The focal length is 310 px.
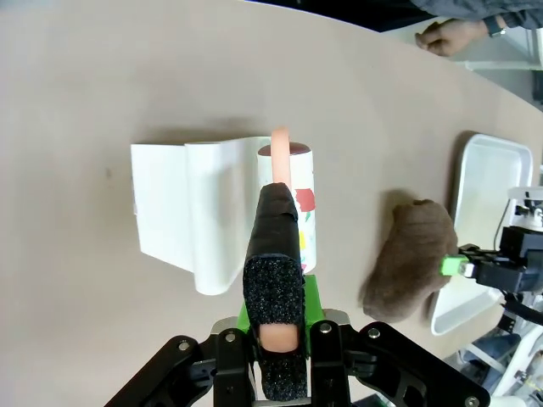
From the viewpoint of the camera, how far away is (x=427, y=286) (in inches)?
13.04

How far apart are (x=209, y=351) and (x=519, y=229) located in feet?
1.261

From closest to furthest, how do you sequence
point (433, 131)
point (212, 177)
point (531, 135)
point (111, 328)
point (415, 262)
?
1. point (212, 177)
2. point (111, 328)
3. point (415, 262)
4. point (433, 131)
5. point (531, 135)

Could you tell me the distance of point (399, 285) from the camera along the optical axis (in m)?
0.359

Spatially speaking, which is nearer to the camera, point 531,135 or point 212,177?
point 212,177

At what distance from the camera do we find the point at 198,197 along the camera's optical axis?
0.654ft

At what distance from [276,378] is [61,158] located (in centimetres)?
25.7

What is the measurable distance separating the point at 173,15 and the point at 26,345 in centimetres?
39.2

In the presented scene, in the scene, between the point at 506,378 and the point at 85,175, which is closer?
the point at 85,175

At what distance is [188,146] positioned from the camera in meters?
0.190

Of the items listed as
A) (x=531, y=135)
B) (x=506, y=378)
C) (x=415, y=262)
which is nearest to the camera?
(x=415, y=262)

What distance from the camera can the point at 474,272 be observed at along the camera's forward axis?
297 millimetres

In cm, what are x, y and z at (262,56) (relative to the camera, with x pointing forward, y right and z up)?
(27.3, -1.5, 16.1)

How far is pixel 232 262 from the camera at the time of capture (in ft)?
0.743

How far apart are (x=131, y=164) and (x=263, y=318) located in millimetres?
215

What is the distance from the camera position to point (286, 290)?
0.343ft

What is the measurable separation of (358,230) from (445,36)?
0.353 m

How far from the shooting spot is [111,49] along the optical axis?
217mm

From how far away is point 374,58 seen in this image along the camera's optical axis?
0.320m

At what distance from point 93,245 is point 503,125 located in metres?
0.686

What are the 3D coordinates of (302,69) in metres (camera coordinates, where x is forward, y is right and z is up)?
(0.292, 0.026, 0.157)

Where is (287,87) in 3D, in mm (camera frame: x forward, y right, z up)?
(292, 10, 134)
